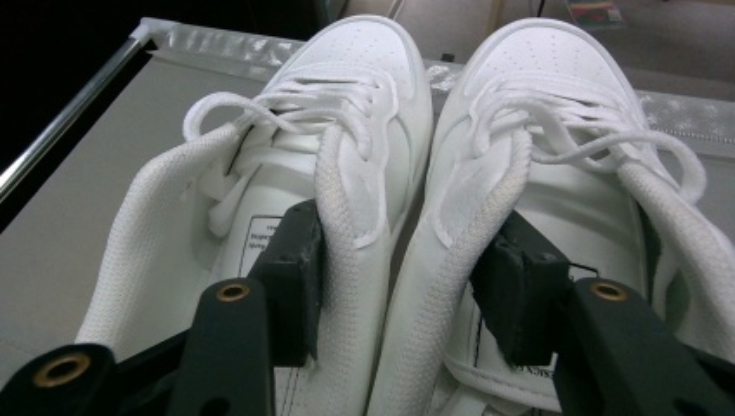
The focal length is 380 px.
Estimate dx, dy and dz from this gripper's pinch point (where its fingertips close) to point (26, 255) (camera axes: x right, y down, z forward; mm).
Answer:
(-206, 21, 105)

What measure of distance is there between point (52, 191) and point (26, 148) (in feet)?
0.157

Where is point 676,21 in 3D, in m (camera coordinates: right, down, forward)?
(0.958, -0.574, 1.157)

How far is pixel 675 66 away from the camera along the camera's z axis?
107.1cm

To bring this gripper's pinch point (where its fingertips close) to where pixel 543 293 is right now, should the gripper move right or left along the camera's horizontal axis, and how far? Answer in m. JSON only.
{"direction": "right", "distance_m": 0.024}

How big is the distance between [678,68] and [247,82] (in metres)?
1.293

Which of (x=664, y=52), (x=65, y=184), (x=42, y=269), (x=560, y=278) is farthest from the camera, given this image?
(x=664, y=52)

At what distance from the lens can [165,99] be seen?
277 mm

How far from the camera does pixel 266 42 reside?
0.287m

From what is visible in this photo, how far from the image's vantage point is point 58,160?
0.259m

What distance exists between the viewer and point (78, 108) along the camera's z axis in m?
0.272

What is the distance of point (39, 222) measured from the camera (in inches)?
9.00

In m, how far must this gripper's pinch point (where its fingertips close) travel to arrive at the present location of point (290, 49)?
0.221

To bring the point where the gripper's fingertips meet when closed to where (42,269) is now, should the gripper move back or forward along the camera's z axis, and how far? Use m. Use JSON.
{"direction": "forward", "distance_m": 0.100}

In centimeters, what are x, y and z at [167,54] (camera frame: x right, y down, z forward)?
(-15.9, -12.2, 29.9)

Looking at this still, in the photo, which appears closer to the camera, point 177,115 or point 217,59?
point 177,115

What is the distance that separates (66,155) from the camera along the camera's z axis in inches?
10.27

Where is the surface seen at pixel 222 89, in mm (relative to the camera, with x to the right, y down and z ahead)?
(-107, -88, 279)

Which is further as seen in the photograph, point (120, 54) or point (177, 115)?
point (120, 54)

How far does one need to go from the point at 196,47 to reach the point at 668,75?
50.13 inches

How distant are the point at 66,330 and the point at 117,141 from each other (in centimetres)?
12.9

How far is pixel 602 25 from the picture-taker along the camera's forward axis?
118.8 centimetres

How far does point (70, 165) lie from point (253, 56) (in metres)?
0.147

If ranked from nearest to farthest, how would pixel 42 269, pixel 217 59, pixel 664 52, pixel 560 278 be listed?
pixel 560 278 → pixel 42 269 → pixel 217 59 → pixel 664 52

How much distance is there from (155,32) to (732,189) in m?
0.421

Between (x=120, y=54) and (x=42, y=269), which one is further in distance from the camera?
(x=120, y=54)

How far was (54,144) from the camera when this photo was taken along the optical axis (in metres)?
0.262
